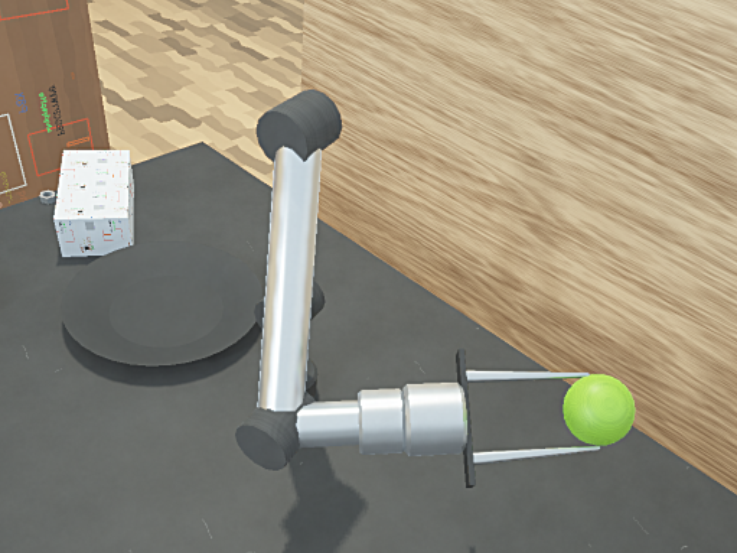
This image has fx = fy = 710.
[request] Who's farther from the camera here, the box located at (94, 202) or pixel (309, 244)?
[reply] Looks like the box located at (94, 202).
[request] What is the true 3D distance from the box located at (94, 202) to pixel (309, 244)? (Unit: cm)
[reply] Roughly 50.4 cm in a straight line.
[request] The plate located at (160, 303) is how far from the camera? (Unit: cm)
[reply] Somewhere near 97.0 cm.
[request] Find which of pixel (455, 233) and pixel (345, 299) lies farther from the camera.
[reply] Pixel (455, 233), by depth.
[request] distance from camera to pixel (258, 461)? (Unit: cm)
[reply] Maybe 63.9 cm.
